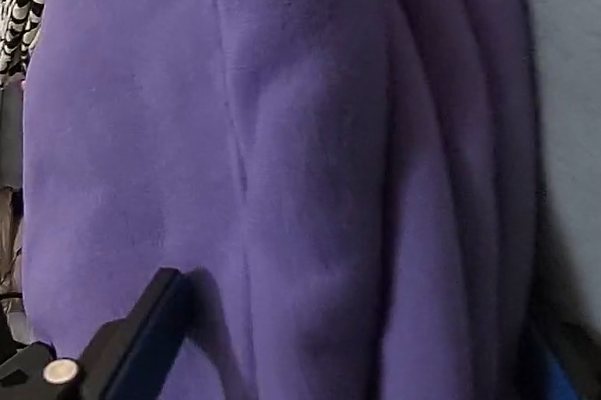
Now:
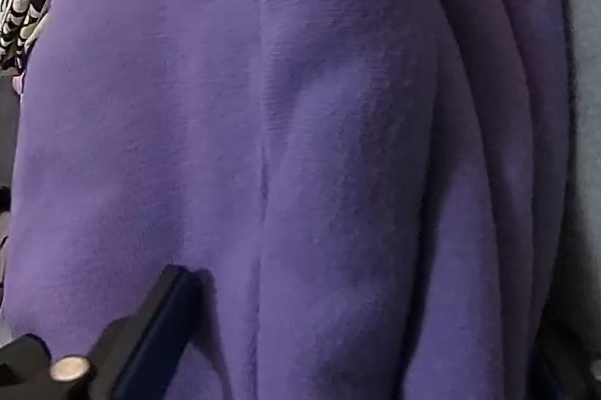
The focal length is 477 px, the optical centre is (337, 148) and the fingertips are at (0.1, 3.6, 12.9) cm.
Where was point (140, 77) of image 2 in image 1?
[121, 82]
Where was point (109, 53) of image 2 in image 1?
[93, 62]
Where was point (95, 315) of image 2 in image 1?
[98, 312]
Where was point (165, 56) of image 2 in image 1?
[141, 62]
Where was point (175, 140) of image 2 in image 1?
[155, 140]
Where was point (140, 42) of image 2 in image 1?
[119, 49]
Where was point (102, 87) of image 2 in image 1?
[88, 94]
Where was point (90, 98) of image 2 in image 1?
[79, 104]
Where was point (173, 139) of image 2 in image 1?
[153, 139]
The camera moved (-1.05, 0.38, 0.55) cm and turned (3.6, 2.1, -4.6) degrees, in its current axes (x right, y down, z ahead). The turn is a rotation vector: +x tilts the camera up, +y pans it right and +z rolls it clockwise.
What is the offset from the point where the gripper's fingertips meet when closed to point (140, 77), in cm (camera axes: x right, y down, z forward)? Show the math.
Match in image 1: (121, 82)
Lens distortion: too large to triangulate
Depth by eye ≈ 12.2 cm
Right of the camera ≈ -5.4 cm
Down from the camera ≈ -2.0 cm
From the fingertips = (right, down, depth) - fingertips = (-5.4, -2.0, 12.2) - (0.1, 3.6, 12.9) = (-5.5, -5.6, -0.7) cm
Between the fingers? no
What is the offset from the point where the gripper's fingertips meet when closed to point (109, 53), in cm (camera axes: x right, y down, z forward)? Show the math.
Match in image 1: (93, 62)
Lens distortion: too large to triangulate
Depth by eye ≈ 12.9 cm
Right of the camera ≈ -6.8 cm
Down from the camera ≈ -2.8 cm
From the fingertips = (right, down, depth) - fingertips = (-6.8, -2.8, 12.9) - (0.1, 3.6, 12.9) = (-6.9, -6.4, 0.0) cm
Between the fingers? no
